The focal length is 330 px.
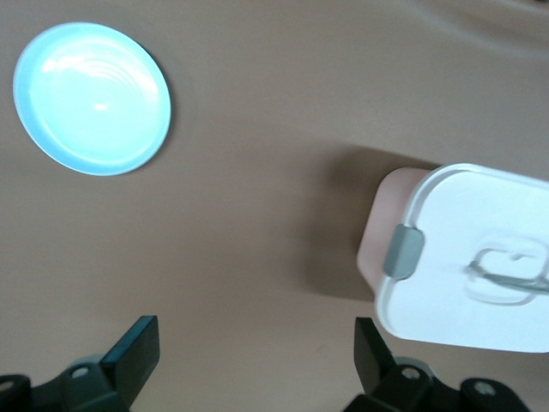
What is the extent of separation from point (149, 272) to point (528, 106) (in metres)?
0.664

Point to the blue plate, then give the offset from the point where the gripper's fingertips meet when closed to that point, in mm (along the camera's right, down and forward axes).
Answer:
(92,99), offset (-232, -206, 268)

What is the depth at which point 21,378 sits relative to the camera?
100 mm

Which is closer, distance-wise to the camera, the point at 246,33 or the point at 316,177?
the point at 246,33

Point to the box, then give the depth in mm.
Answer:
(480, 206), 396 mm

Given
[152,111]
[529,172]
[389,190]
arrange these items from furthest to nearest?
[529,172] → [389,190] → [152,111]

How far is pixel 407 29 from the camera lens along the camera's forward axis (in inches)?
18.72

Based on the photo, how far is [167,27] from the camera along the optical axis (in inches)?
16.92

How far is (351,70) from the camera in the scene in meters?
0.480

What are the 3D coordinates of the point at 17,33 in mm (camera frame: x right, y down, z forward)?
(-319, -216, 407)

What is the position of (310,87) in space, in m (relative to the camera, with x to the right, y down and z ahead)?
(0.049, -0.175, 0.478)

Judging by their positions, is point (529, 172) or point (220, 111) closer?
point (220, 111)

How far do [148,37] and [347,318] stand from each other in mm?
539

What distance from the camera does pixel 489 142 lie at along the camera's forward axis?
0.544 m

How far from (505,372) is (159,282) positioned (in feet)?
2.382

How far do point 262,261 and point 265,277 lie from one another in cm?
3.0

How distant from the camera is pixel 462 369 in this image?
67.2cm

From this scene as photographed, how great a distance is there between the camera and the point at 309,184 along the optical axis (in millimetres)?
517

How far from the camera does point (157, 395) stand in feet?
1.897
